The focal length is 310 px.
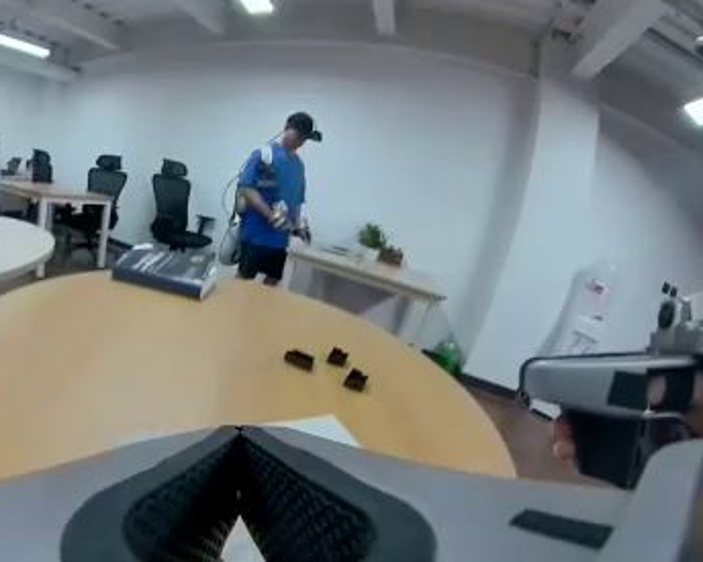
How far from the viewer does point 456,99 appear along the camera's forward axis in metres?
2.504

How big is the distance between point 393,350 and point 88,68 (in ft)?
17.195

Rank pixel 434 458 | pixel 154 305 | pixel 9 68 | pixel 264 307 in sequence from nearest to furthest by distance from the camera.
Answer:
1. pixel 434 458
2. pixel 154 305
3. pixel 264 307
4. pixel 9 68

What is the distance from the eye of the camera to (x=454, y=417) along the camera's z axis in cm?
57.2

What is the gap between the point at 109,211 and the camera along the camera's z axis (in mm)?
2249

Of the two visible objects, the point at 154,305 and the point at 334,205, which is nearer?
the point at 154,305

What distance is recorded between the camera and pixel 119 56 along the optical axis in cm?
265.6

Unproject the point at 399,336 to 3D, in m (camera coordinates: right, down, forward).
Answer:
(0.439, 0.492, 2.890)

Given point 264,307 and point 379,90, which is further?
point 379,90

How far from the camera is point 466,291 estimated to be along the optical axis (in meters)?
2.805

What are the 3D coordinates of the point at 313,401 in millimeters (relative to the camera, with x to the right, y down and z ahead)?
(-52, 189, 471)

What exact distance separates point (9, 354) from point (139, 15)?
4.348 m

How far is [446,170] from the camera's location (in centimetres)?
264.0

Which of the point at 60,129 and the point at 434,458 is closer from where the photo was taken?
the point at 434,458

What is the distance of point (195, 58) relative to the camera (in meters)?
2.638

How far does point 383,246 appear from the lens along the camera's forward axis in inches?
100.16

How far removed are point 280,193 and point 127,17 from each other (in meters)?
3.357

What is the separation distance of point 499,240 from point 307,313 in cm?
233.4

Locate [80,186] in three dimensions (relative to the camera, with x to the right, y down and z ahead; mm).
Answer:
(-3711, -1401, 3118)

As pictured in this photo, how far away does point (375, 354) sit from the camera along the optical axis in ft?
2.429

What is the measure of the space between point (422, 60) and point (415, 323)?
228.8 cm

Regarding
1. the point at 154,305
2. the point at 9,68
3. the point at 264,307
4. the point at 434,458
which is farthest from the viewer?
the point at 9,68

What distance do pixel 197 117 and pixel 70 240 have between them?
2.062 metres
